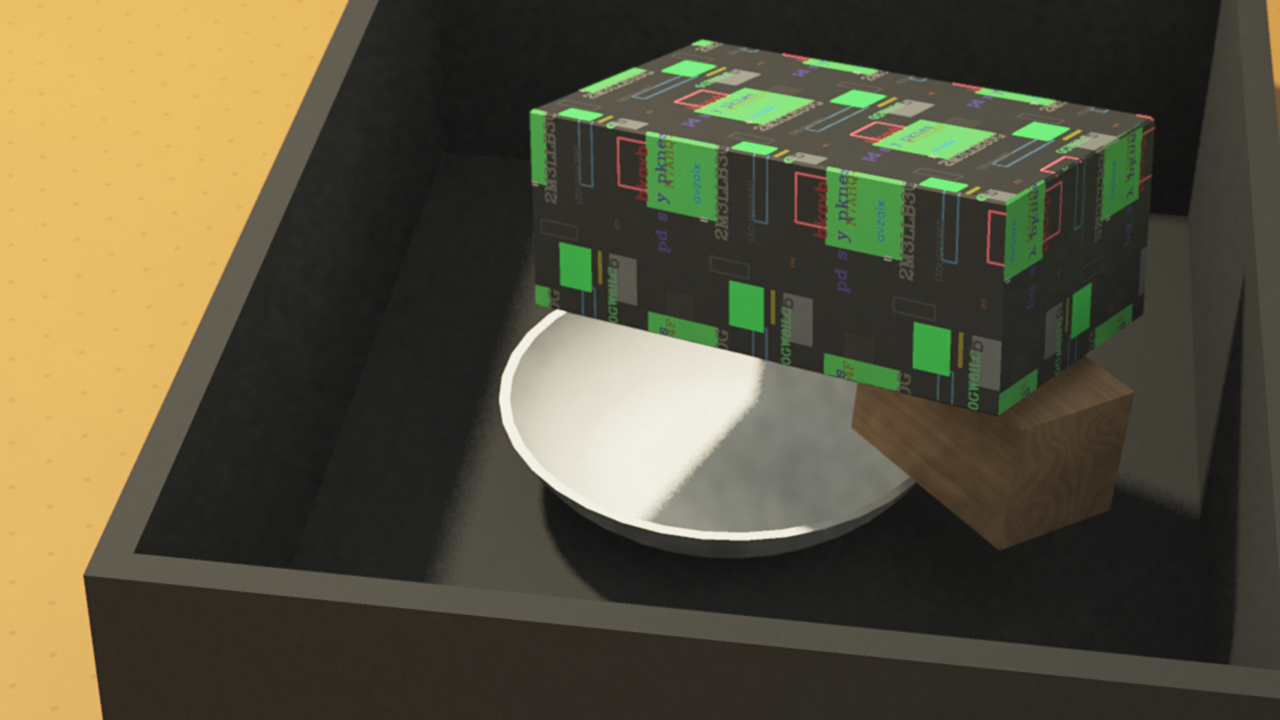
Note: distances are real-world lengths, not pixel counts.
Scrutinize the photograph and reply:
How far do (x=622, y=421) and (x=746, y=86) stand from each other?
13.1 centimetres

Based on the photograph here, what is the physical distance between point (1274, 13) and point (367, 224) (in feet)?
1.435

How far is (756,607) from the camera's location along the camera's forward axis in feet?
2.792

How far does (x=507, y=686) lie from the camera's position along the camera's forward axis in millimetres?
682

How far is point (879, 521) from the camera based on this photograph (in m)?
0.885

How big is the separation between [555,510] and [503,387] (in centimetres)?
4.3

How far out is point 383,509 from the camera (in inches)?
34.91

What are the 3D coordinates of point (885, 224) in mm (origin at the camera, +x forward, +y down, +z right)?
(767, -37, 68)

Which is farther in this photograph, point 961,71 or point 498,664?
point 961,71

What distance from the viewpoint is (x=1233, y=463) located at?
2.653 ft

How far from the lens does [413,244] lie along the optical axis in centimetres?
100.9

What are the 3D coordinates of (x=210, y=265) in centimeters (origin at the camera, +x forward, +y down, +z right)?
(100.2, -3.4, -15.5)

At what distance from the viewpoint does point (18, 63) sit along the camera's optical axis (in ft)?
3.662

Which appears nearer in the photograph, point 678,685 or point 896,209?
point 678,685

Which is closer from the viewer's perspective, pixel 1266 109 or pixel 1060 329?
pixel 1060 329

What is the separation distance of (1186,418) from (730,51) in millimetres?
200

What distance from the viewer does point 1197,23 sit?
0.985 meters
